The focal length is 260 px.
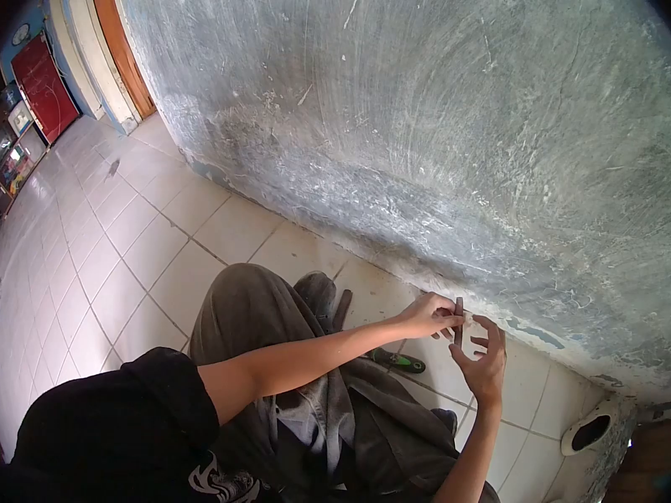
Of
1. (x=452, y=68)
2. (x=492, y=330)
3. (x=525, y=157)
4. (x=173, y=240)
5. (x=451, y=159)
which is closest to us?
(x=452, y=68)

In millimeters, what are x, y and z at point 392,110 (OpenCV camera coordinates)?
(64, -163, 263)

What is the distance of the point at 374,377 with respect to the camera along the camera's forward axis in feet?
1.374

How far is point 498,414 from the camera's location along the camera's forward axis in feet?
0.787

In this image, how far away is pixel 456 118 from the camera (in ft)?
0.733

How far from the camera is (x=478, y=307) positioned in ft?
1.592

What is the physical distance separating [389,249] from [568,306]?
37.4 cm

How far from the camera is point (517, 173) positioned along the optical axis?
22.6cm

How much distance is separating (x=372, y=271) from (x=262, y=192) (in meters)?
0.340

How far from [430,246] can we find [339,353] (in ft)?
0.794

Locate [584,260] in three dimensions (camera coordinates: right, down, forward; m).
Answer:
(0.343, 0.011, 0.232)

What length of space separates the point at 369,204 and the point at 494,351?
31.0cm

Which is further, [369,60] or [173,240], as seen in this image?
[173,240]

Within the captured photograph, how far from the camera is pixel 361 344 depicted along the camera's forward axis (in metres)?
0.324

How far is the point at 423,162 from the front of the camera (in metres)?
0.301

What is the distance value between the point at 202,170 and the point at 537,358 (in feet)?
3.690

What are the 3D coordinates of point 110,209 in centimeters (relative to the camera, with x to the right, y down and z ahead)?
(-88.0, -16.7, 71.5)

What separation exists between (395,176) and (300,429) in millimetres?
397

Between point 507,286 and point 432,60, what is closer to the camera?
point 432,60

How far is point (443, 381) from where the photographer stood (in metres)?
0.462

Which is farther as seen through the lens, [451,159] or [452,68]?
[451,159]

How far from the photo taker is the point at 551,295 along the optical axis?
0.322 metres

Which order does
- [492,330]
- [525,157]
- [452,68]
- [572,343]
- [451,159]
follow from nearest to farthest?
1. [452,68]
2. [525,157]
3. [451,159]
4. [492,330]
5. [572,343]
